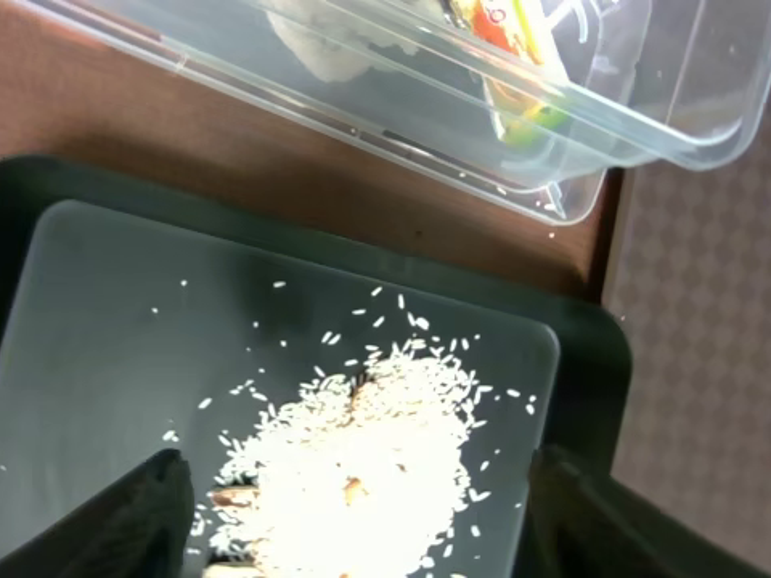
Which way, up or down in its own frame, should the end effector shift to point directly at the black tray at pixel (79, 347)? You'd move down.
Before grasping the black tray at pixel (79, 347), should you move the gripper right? No
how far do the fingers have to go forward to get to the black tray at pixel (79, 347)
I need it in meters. Estimated 0.114 m.
